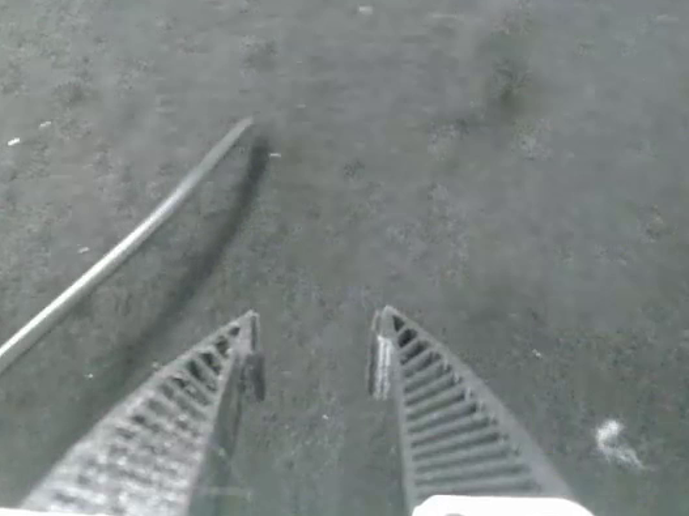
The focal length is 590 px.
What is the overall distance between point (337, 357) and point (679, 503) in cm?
9.2

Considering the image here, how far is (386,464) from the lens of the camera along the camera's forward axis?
0.513 feet

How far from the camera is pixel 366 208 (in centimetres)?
17.5

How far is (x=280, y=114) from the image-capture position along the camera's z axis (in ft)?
0.603

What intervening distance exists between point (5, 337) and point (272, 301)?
3.09 inches

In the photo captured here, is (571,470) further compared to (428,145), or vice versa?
(428,145)

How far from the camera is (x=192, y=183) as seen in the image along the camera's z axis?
0.179 meters

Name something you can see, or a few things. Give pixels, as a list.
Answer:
- black cord (89,277)

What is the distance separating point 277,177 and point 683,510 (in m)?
0.138

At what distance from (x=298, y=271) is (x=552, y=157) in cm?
8.1

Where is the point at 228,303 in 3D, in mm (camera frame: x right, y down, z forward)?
(-33, 13, 169)

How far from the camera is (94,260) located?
0.174 m

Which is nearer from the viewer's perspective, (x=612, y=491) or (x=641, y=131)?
(x=612, y=491)

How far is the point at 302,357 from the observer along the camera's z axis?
16.4 cm

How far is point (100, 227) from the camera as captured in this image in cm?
17.6

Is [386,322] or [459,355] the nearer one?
[386,322]

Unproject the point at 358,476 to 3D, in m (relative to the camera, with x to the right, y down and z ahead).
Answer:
(0.004, 0.057, 0.156)

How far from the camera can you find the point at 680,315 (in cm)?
16.3
